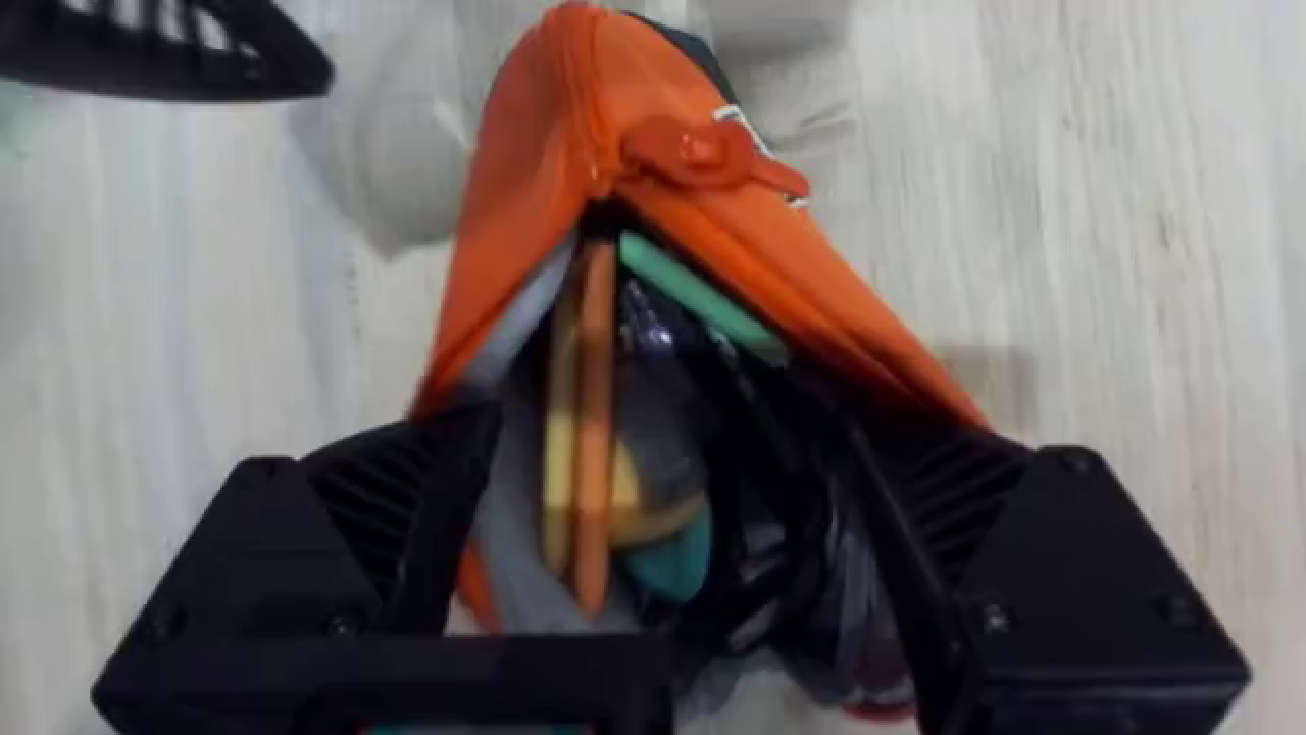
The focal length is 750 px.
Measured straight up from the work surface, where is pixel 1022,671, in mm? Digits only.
185
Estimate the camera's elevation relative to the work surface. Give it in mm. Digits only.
266
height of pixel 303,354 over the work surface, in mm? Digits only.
0
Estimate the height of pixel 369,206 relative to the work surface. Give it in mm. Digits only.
0
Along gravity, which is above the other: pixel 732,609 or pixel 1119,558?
pixel 1119,558
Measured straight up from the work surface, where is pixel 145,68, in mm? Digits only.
138
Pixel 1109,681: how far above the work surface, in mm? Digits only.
185
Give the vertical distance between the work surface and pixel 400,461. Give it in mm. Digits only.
147
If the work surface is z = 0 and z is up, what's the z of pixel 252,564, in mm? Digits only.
175
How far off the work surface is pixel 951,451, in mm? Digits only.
146
